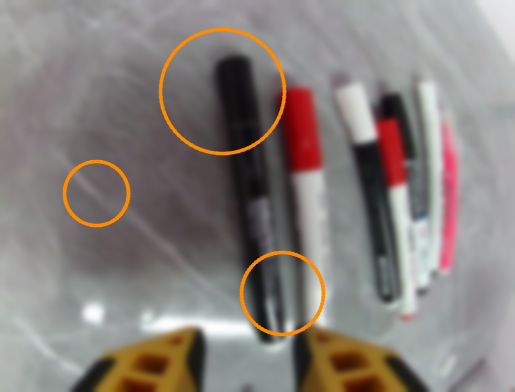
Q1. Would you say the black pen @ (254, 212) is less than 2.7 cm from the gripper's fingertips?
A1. No

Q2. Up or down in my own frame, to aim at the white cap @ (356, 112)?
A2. Up

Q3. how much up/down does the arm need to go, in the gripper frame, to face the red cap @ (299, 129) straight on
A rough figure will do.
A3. 6 cm up

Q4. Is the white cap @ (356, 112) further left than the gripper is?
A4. No

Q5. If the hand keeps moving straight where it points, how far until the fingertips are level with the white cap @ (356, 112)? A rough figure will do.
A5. 8 cm

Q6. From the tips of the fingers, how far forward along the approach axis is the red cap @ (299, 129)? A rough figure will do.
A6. 6 cm

